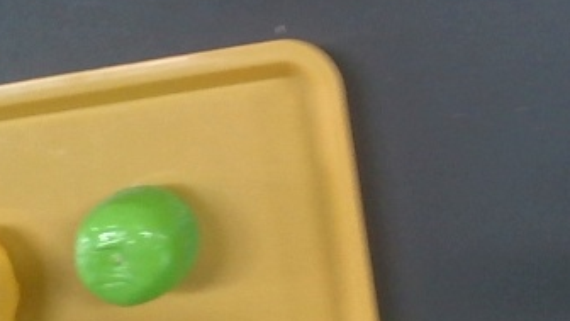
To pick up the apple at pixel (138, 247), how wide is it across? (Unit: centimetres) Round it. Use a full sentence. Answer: The apple at pixel (138, 247) measures 8 cm across.
